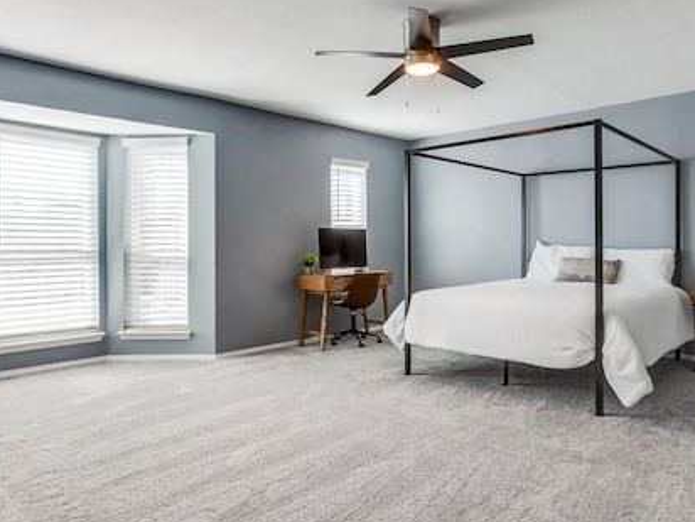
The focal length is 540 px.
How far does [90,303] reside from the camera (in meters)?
5.14

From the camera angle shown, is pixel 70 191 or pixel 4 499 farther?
pixel 70 191

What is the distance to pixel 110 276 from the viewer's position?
5.21m

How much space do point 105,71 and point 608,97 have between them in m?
4.48

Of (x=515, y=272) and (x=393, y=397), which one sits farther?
(x=515, y=272)

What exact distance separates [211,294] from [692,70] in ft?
15.0

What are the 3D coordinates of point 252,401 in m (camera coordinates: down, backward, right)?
(0.98, -3.81, -0.66)

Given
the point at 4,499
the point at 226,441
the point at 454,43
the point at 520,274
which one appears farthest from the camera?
the point at 520,274

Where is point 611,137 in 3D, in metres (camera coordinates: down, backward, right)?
(-1.24, -5.30, 2.67)

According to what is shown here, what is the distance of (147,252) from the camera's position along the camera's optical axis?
523cm

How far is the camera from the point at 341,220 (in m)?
6.43

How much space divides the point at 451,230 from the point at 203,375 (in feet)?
11.7

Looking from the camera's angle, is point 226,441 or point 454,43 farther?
point 454,43

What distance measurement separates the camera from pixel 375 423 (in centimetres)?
331

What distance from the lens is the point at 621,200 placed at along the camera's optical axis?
5.26 m

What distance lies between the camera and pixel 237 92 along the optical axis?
16.0ft

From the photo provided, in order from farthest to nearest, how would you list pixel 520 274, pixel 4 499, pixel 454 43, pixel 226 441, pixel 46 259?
pixel 520 274 → pixel 46 259 → pixel 454 43 → pixel 226 441 → pixel 4 499

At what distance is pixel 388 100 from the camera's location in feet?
16.7

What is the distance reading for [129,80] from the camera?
4.55 metres

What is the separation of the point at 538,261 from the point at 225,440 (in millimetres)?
3735

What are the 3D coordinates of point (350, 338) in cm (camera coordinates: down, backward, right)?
(87, -610, 4)

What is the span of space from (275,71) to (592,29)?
2327 millimetres

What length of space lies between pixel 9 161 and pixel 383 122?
366 cm
